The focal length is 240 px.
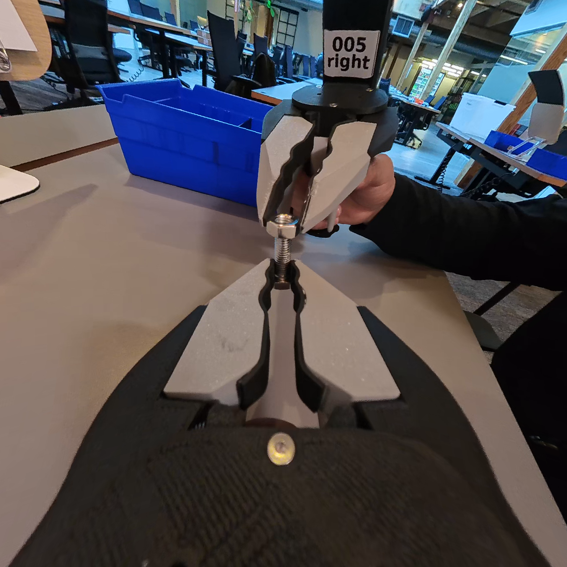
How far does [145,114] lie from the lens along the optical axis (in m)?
0.290

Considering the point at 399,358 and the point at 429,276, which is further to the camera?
the point at 429,276

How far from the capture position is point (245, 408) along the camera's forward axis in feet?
0.241

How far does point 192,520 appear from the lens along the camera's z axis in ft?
0.134

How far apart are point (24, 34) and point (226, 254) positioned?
268 millimetres

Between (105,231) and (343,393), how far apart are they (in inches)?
11.76

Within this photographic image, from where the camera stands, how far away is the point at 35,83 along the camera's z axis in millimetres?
2747

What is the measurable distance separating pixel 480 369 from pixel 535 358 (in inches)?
4.49

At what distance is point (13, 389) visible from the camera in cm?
14.4

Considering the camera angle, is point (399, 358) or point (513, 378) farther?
point (513, 378)

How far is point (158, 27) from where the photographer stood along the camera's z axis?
9.119 ft

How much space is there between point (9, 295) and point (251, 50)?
6190 mm

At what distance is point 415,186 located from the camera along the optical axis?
0.953 ft

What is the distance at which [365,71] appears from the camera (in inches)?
7.24

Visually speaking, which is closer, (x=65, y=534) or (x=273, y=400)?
(x=65, y=534)

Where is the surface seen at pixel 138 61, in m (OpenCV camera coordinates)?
(-2.522, -3.869, 4.141)

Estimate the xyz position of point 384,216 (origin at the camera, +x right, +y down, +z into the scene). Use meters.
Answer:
(0.123, -0.082, 0.292)

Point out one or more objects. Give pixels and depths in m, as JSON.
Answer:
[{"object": "bolt", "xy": [282, 249], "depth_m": 0.131}, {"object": "table", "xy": [108, 260], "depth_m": 0.231}, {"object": "hex nut", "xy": [282, 226], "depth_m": 0.121}]
